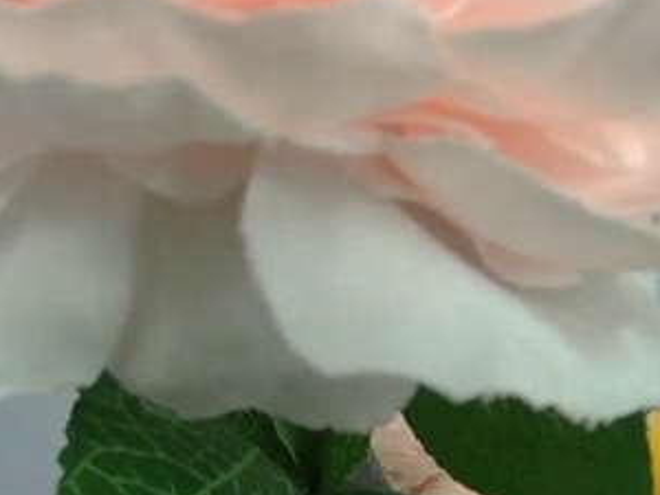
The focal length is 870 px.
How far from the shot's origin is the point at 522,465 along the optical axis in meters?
0.093

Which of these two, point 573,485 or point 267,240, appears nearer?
point 267,240

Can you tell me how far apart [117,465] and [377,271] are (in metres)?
0.037

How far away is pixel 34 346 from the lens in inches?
2.82

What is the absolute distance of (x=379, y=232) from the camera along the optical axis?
6.8cm

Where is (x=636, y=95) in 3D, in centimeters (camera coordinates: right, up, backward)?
(2.4, 1.2, -6.8)

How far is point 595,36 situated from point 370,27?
1.7 cm

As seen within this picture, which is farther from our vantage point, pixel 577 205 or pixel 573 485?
pixel 573 485

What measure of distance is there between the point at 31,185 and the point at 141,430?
30 mm

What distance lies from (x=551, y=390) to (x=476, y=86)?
0.96 inches

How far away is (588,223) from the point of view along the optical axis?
69mm

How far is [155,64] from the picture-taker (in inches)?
2.60

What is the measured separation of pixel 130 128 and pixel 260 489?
52mm

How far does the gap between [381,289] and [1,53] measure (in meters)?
0.034

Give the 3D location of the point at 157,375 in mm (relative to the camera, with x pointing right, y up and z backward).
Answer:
(-15, -11, -74)

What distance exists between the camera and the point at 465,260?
71 millimetres

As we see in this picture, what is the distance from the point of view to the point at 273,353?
7.1 cm

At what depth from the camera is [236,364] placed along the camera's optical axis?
0.072 meters

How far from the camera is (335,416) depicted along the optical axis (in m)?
0.074

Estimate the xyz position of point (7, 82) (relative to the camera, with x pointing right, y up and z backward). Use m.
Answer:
(-0.025, 0.013, -0.067)
